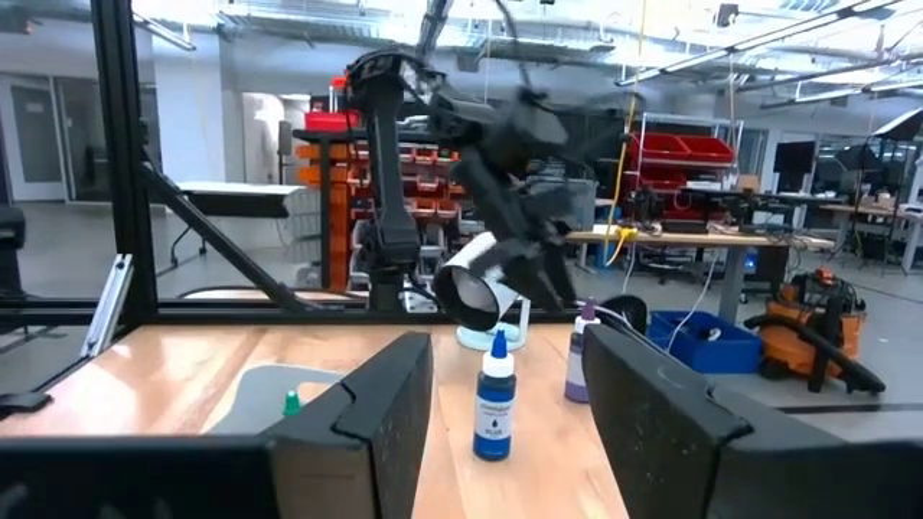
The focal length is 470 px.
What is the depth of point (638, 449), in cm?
8.0
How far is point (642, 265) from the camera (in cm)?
375.7
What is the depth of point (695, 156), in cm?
373.5
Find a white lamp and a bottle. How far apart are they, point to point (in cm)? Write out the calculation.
White lamp: at (476, 297), depth ~ 61.2 cm
Bottle: at (495, 395), depth ~ 38.8 cm
Offset across the image ~ 6.5 cm
Depth offset = 61.2 - 38.8 = 22.4 cm
Straight-line distance = sqrt(offset across the image**2 + depth offset**2) = sqrt(6.5**2 + 22.4**2) = 23.3 cm
